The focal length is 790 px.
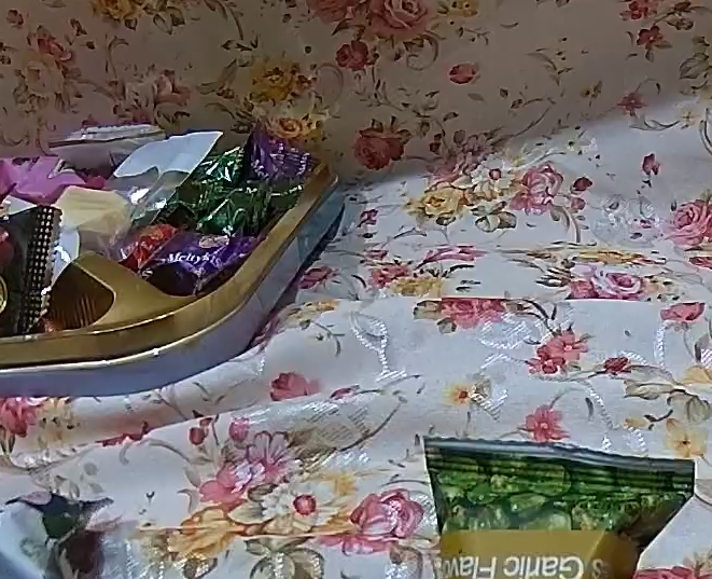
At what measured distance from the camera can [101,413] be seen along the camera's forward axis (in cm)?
25.1

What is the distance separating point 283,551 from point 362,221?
8.70 inches

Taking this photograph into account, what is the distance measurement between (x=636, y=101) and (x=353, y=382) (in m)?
0.204

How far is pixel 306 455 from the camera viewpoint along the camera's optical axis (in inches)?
8.93

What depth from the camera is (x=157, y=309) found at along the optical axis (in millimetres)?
259

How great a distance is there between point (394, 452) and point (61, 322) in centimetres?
14.1

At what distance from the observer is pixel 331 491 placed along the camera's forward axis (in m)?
0.212

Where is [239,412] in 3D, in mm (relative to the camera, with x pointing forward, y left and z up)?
(236, 35, -35)

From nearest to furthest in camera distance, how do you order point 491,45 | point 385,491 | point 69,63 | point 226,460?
point 385,491, point 226,460, point 491,45, point 69,63

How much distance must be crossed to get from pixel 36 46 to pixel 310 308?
0.902 ft

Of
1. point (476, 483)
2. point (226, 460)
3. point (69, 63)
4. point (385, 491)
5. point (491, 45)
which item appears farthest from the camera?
point (69, 63)

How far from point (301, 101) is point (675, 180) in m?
0.190

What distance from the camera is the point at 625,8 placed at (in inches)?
13.32

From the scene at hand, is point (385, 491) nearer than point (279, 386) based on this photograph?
Yes

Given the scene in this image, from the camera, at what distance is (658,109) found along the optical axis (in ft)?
1.146

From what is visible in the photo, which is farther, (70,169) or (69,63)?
(69,63)

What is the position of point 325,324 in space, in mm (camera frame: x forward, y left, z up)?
(267, 10, -11)

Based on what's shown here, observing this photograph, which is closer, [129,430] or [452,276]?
[129,430]

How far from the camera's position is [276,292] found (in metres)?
0.301

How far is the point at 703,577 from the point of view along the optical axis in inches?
6.22

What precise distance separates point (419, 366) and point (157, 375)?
0.085 meters

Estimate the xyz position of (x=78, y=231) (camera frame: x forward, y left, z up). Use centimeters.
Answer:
(30.3, 11.0, 2.5)

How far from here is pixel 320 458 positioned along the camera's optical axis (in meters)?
0.225
